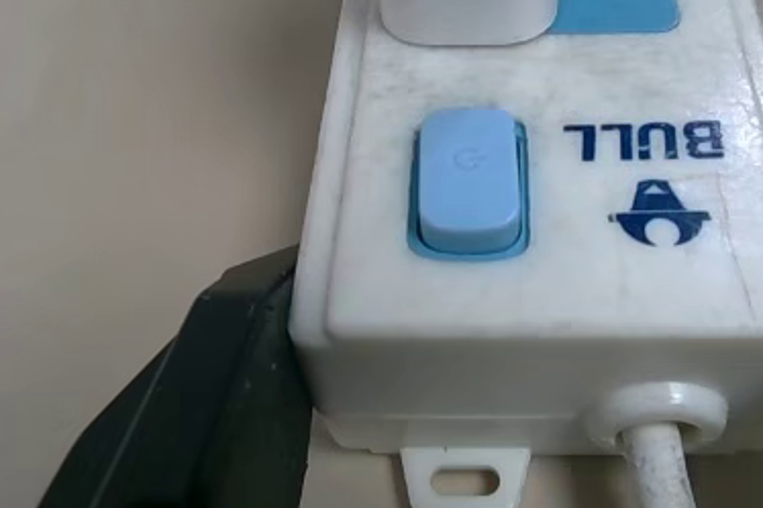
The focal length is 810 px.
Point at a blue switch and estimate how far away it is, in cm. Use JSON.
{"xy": [468, 184], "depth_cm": 8.6}
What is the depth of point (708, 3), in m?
0.109
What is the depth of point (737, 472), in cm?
10.2
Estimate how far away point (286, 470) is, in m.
0.080
